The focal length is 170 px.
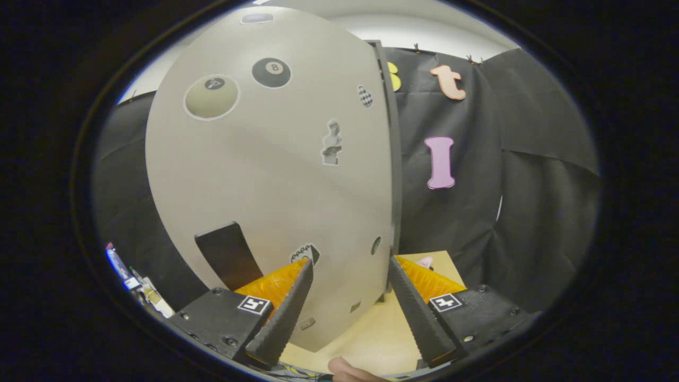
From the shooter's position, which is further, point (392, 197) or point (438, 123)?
point (438, 123)

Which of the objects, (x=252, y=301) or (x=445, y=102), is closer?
(x=252, y=301)

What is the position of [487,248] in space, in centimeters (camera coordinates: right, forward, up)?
(100.8, 86.1, -40.9)

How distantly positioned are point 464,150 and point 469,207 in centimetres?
39.0

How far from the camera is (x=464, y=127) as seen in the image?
27.78 inches

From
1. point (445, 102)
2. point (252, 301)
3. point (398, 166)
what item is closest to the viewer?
point (252, 301)

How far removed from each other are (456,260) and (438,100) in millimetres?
1187

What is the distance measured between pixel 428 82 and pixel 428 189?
0.708 m

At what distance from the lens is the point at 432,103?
0.710 meters

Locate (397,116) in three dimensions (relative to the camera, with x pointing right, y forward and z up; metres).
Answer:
(0.113, 0.326, 0.201)

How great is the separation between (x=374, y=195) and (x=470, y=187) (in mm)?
831

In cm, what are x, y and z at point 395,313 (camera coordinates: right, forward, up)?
(19.0, 48.5, -49.2)

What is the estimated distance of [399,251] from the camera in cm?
105.7

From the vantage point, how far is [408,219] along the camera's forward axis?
0.968 m

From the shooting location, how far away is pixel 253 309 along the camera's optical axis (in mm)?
64

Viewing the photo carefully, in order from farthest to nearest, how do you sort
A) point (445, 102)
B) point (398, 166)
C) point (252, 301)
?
point (445, 102) > point (398, 166) > point (252, 301)

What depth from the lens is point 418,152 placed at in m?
0.829

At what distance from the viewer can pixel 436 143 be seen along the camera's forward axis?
2.570ft

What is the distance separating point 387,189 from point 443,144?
26.17 inches

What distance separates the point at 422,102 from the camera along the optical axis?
725mm

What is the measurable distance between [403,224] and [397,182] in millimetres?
683

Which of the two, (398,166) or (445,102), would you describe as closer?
(398,166)

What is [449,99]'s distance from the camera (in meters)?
0.670
